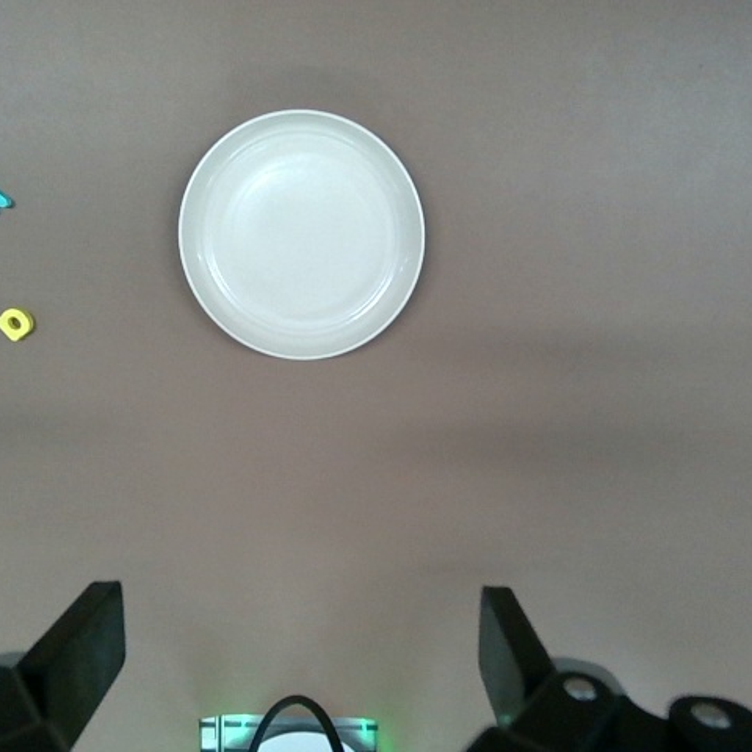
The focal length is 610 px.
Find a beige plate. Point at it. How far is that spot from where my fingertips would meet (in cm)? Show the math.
Where the fingertips would meet: at (307, 599), depth ≈ 16.4 cm
Beige plate: at (300, 234), depth ≈ 50.9 cm
Ahead = object depth - fingertip depth = 50.9 - 16.4 = 34.5 cm
Right of the fingertips ≈ -2.9 cm
Down from the fingertips ≈ -18.1 cm
Distance = sqrt(ahead^2 + right^2 + down^2) = sqrt(34.5^2 + (-2.9)^2 + (-18.1)^2) = 39.1 cm
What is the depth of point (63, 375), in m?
0.54
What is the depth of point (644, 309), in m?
0.54
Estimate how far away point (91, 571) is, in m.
0.60
